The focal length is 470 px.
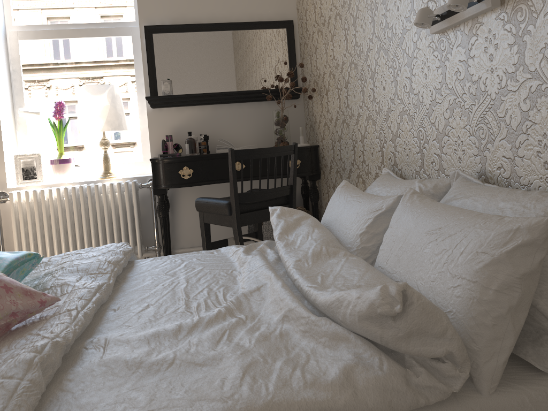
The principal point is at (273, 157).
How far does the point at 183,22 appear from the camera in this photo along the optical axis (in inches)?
131

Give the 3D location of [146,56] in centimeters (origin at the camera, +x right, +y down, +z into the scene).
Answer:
(-89, -70, 329)

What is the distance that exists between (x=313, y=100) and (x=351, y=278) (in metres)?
2.20

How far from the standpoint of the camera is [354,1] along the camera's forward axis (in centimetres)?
229

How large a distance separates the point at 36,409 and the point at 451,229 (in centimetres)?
84

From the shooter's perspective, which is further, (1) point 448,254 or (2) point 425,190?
(2) point 425,190

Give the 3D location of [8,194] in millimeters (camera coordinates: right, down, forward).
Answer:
(-1780, 245, 3169)

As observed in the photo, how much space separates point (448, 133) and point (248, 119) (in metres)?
2.04

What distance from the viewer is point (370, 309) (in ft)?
2.67

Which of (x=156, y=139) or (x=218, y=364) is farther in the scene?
(x=156, y=139)

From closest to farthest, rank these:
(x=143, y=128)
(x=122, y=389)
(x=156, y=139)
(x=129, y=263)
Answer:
(x=122, y=389)
(x=129, y=263)
(x=156, y=139)
(x=143, y=128)

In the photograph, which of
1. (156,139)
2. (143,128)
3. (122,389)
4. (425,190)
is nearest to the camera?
(122,389)

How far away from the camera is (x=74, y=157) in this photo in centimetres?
347

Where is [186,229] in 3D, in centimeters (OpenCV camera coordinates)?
(-63, 51, 337)

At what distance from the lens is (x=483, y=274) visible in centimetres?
86

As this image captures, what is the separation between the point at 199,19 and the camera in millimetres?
3341

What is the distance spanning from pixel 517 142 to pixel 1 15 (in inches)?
135

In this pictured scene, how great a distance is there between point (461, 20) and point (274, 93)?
82.4 inches

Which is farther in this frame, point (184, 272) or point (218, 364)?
point (184, 272)

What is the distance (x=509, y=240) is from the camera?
852mm

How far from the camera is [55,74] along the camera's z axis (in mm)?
3432

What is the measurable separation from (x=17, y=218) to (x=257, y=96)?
1.78 meters

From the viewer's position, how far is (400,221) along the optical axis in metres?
1.21
